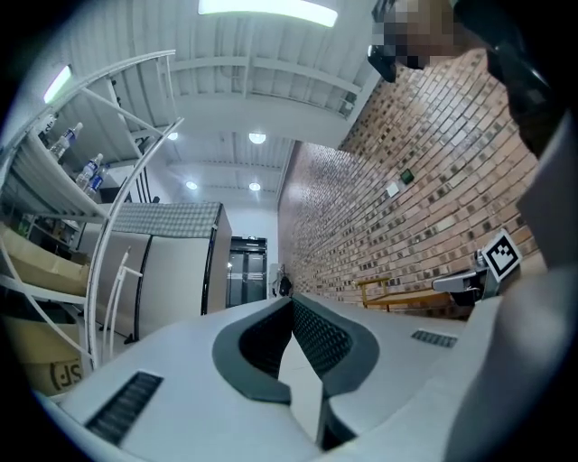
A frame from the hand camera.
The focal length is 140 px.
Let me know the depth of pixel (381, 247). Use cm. 100.7cm
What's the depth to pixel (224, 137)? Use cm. 426.7cm
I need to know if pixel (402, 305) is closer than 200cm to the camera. Yes
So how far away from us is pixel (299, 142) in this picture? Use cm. 377.4cm
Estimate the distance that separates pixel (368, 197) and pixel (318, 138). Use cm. 105.4cm
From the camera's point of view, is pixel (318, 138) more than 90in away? No
